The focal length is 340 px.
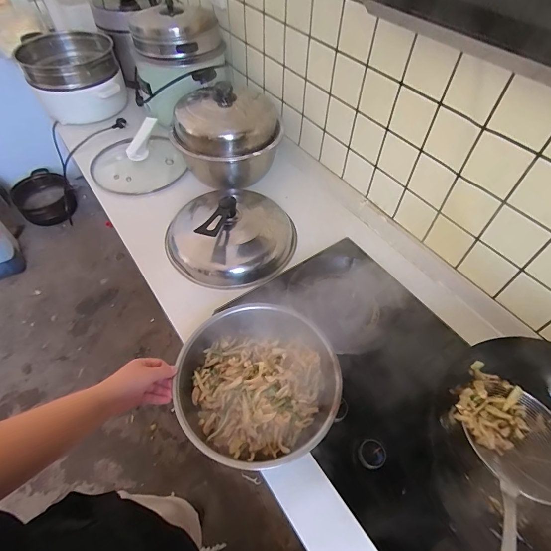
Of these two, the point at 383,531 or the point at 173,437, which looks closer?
the point at 383,531

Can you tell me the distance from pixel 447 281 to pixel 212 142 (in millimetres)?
681

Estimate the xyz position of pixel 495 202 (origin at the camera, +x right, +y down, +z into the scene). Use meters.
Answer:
(0.407, -0.136, 0.624)

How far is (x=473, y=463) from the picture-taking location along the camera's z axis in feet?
1.66

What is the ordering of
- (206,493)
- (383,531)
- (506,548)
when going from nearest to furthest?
(506,548)
(383,531)
(206,493)

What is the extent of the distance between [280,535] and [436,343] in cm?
88.4

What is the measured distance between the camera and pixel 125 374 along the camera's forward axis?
19.90 inches

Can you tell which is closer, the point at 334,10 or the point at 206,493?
the point at 334,10

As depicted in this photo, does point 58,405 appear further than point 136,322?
No

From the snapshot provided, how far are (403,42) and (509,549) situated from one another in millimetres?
755

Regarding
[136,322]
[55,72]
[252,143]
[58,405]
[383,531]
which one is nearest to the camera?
[58,405]

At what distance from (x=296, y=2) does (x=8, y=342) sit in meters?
1.59

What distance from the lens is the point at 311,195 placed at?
0.97 metres

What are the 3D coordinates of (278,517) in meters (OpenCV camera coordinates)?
(0.011, 0.796, 1.110)

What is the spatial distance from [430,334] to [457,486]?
0.25 meters

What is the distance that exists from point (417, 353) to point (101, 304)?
4.525 ft

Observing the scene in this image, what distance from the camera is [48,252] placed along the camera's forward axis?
1.67 meters

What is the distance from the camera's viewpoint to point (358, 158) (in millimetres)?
872

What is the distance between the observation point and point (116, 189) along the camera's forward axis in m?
0.98

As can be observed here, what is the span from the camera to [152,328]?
1482mm

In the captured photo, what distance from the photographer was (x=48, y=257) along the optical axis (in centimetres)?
167.5

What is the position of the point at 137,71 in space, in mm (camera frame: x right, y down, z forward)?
(-435, -644, 1067)

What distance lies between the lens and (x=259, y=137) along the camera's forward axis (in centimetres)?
87.4
